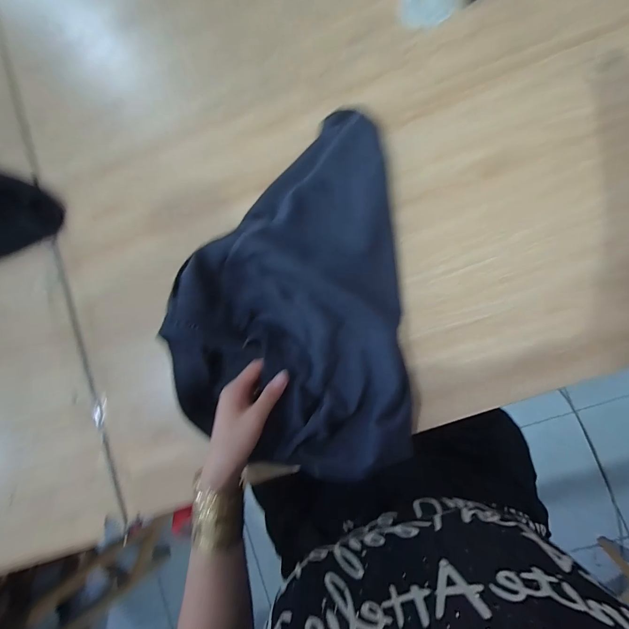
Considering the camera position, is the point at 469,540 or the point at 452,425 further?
the point at 452,425

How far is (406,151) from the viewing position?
390mm

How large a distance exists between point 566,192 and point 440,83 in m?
0.20

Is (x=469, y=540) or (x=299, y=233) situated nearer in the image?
(x=469, y=540)

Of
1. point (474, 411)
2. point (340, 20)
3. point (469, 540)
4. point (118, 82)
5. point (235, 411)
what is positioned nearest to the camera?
point (469, 540)

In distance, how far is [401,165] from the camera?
39.0 centimetres

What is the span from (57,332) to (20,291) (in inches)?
3.00

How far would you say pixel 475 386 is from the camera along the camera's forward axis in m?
0.37

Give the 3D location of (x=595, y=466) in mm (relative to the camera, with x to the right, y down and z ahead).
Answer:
(899, 485, 1031)

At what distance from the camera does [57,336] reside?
1.586 ft

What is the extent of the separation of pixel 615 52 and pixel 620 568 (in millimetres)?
1337

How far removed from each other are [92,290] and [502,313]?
21.67 inches

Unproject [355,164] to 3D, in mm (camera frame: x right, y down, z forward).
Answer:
(49, -182, 394)

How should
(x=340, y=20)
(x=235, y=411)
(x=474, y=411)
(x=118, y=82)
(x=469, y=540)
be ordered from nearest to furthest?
1. (x=469, y=540)
2. (x=235, y=411)
3. (x=474, y=411)
4. (x=340, y=20)
5. (x=118, y=82)

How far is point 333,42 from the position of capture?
0.41 metres

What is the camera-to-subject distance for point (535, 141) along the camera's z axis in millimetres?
383

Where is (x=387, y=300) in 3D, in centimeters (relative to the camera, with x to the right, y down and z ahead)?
(8.4, -1.6, 37.1)

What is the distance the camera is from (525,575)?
0.646 feet

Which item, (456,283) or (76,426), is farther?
(76,426)

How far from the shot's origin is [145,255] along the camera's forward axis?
0.51m

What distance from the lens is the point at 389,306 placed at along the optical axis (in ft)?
1.22

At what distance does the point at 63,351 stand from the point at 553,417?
131.9 cm

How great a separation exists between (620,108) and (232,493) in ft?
1.96
